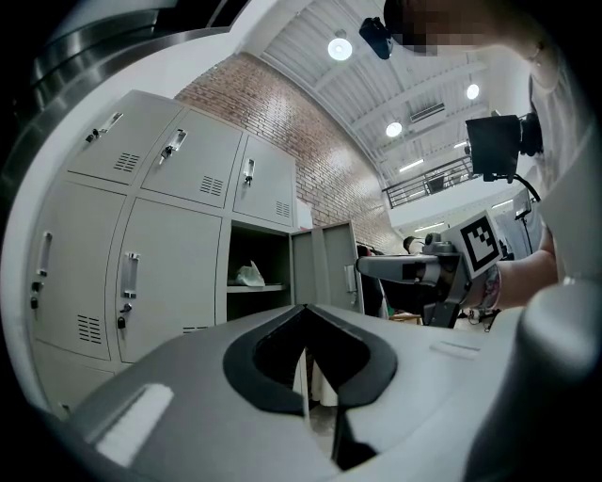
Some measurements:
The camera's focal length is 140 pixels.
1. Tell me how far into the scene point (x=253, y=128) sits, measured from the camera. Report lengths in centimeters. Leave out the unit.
113.0
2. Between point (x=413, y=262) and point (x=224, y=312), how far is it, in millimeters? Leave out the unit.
440
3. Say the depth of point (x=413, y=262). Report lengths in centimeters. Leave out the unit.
14.4
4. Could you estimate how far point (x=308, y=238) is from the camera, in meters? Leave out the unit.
0.554
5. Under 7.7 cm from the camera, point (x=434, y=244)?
No.
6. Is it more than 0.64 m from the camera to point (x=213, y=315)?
No.
